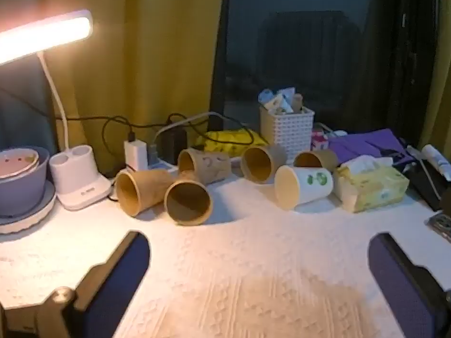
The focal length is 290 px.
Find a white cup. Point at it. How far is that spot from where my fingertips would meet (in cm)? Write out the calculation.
Where the fingertips would meet: pixel (256, 233), depth ≈ 13.1 cm
White cup: pixel (304, 186), depth ≈ 46.4 cm
Forward = object depth - fingertip depth = 46.4 - 13.1 = 33.3 cm
Right of the fingertips ≈ 7.6 cm
Down from the fingertips ≈ 1.3 cm
Total distance = √(forward² + right² + down²) = √(33.3² + 7.6² + 1.3²) = 34.2 cm
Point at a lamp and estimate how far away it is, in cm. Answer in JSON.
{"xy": [37, 37], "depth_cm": 26.4}
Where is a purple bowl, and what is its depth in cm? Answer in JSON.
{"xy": [8, 189], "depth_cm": 32.0}
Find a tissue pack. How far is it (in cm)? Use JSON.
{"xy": [374, 189], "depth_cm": 47.0}
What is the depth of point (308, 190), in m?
0.468
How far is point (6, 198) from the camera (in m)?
0.324
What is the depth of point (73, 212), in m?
0.421
